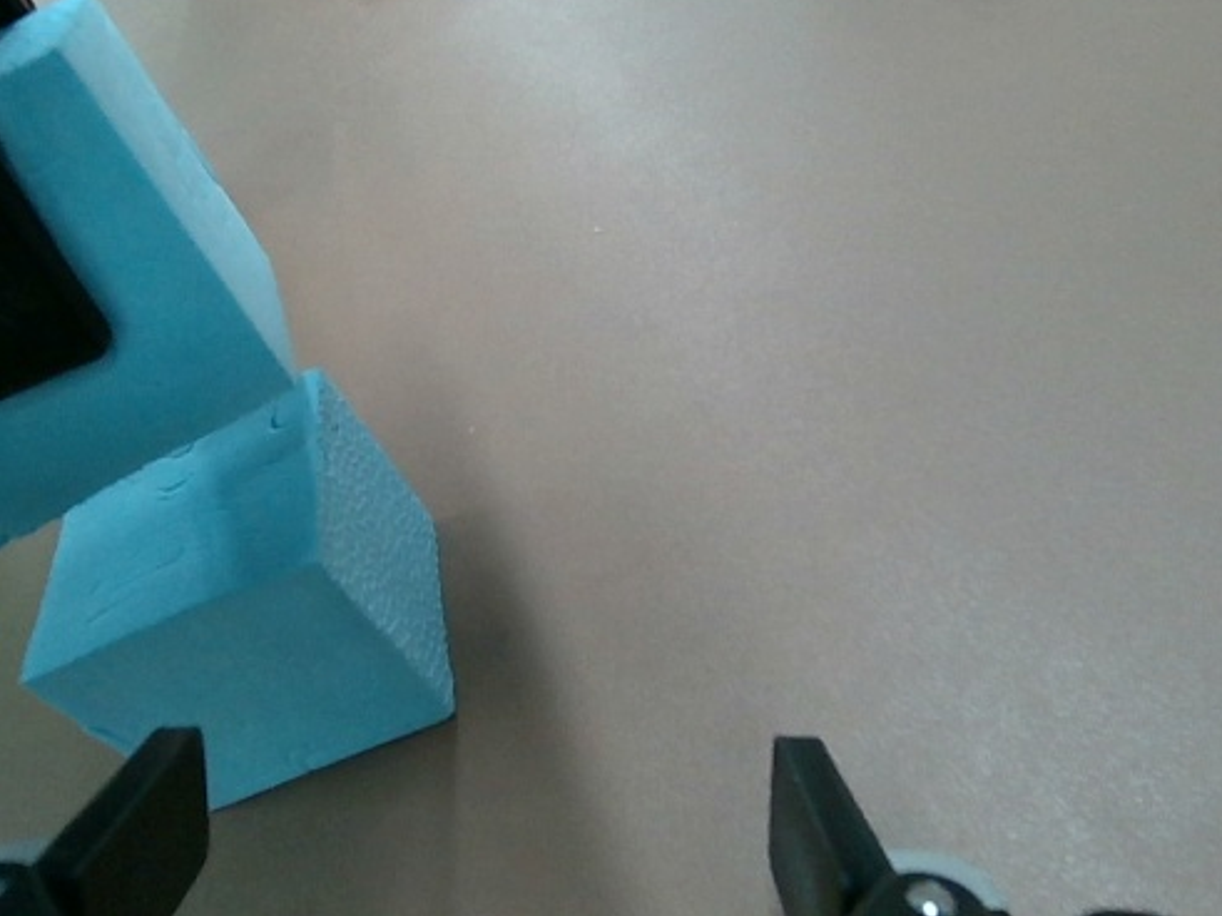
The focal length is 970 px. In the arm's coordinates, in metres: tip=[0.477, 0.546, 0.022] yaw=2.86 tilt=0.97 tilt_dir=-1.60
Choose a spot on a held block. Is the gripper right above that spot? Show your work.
Held block: pixel (153, 312)
Where the gripper would land: (560, 824)
Error right in the picture ≈ -0.024 m
Error up in the picture ≈ 0.038 m
Picture right, in the arm's axes = (cos(yaw), sin(yaw)) = (cos(2.86), sin(2.86)) = (-0.961, 0.278)
Picture up, in the arm's axes = (-sin(yaw), cos(yaw)) = (-0.278, -0.961)
Move = error right × picture right + error up × picture up = -0.024 × (-0.961, 0.278) + 0.038 × (-0.278, -0.961) = (0.013, -0.043) m
New position = tip + move = (0.477, 0.546) + (0.013, -0.043) = (0.490, 0.503) m
Length of the move = √(0.013² + (-0.043)²) = 0.045 m
Lined up (within 0.02 m)? 0.045 ≥ 0.02, so no
